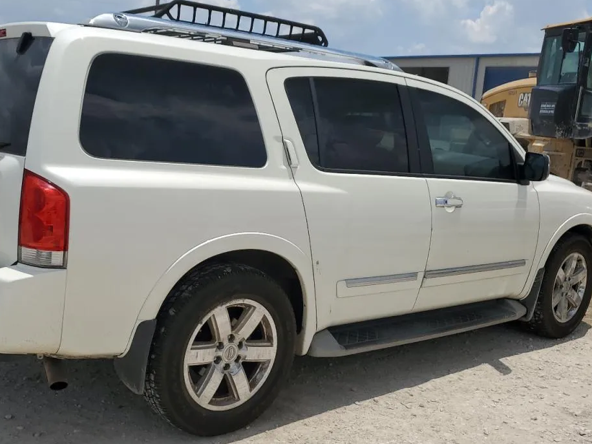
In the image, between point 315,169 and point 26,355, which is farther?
point 315,169

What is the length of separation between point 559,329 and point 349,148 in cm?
269

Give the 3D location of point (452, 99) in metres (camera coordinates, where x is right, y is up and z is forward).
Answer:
(1.04, 0.82, 4.48)

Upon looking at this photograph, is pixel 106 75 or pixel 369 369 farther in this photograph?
pixel 369 369

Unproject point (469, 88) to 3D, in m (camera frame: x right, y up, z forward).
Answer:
(8.27, 6.39, 32.11)

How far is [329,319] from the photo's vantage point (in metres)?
3.68

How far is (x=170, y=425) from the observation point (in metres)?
3.30

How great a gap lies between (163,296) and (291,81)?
138 cm

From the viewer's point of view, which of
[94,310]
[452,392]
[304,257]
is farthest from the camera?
[452,392]

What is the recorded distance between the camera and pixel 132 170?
285 cm

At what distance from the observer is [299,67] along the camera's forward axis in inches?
142

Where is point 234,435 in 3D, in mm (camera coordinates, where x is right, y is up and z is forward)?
(-314, -1101, 3337)

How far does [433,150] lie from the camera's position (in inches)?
167

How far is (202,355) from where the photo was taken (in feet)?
10.3

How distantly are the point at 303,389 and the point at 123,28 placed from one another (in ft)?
7.56

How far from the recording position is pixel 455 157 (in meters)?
4.40

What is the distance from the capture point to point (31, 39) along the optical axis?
296cm

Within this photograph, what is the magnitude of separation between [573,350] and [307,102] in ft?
10.0

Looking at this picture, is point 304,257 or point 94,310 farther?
point 304,257

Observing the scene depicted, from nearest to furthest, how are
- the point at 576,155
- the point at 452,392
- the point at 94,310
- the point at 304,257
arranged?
the point at 94,310, the point at 304,257, the point at 452,392, the point at 576,155

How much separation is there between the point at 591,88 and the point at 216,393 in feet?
30.9

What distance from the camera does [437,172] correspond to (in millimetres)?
4225

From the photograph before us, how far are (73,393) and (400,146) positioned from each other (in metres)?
2.41
